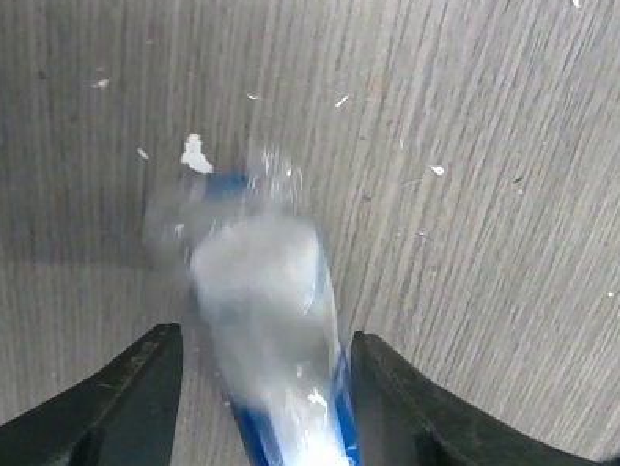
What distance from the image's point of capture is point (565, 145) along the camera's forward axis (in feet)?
0.553

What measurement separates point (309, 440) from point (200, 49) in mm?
106

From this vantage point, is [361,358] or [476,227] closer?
[361,358]

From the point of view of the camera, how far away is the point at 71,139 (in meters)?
0.142

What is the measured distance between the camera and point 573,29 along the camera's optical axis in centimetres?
15.4

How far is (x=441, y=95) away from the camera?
15.5cm

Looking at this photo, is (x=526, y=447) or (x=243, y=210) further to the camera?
(x=243, y=210)

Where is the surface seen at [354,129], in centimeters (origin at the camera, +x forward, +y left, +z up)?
(15.5, -1.1, 2.5)

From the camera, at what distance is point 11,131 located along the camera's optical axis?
0.138 m

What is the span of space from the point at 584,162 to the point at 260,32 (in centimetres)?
9.5

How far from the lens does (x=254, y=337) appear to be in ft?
0.527

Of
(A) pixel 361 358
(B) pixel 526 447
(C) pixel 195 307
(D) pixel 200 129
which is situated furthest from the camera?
(C) pixel 195 307

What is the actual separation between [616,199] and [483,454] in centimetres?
13.0

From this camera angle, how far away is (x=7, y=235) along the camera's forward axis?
0.150m

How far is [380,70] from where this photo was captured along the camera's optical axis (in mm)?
149

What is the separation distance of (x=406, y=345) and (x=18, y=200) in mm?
119

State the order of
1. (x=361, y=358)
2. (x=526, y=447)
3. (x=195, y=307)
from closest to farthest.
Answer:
(x=526, y=447) → (x=361, y=358) → (x=195, y=307)

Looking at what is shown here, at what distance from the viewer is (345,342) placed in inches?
7.37

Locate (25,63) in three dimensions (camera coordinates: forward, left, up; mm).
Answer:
(132, 62, 37)

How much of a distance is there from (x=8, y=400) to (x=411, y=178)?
0.132 metres

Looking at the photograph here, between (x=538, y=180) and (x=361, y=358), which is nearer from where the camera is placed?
(x=361, y=358)

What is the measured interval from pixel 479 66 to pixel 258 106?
0.054 m

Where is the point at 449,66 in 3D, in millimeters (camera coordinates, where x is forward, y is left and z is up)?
(152, -33, 39)
